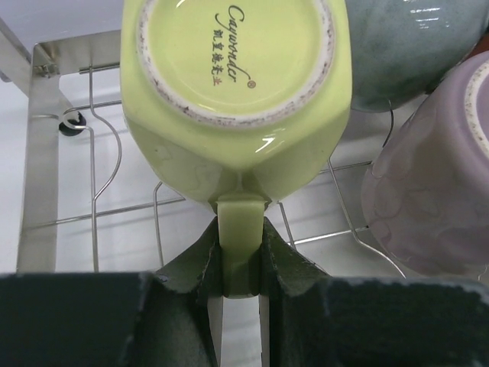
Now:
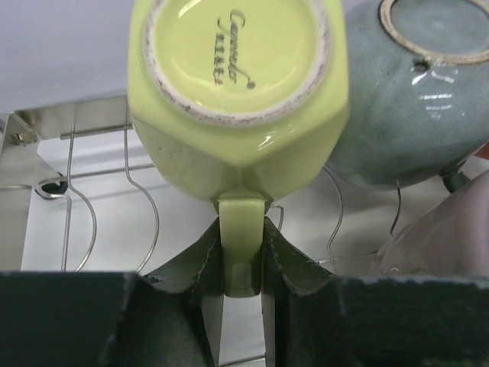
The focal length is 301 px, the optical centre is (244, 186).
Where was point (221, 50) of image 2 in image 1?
moved
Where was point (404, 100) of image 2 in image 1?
[396, 10]
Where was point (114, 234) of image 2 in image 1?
[134, 163]
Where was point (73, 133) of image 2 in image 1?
[91, 68]
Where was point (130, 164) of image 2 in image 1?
hidden
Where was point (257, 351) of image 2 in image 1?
hidden
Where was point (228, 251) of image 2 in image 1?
moved
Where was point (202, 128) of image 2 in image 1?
moved
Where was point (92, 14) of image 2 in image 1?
out of view
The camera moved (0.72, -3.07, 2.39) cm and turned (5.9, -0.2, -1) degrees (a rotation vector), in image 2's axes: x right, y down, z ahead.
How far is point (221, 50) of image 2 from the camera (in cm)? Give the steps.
In image 1: it moved, so can't triangulate
Depth ~ 9.1 cm
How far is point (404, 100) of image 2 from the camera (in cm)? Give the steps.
In image 1: (396, 10)
Lens distortion: small
With the camera's turn undone = (396, 10) rotated by (-5.9, 0.2, 1) degrees = (392, 52)
Disparity in y = 52 - 100 = -48 px
Pixels from centre = 52 - 186 = -134 px
Depth = (focal length * move down - pixels from centre * move ahead) / disparity = (301 * (-3.07) - (-134) * 2.39) / (-48) = (-924.07 - (-320.26)) / (-48) = -603.81 / (-48) = 12.6 cm
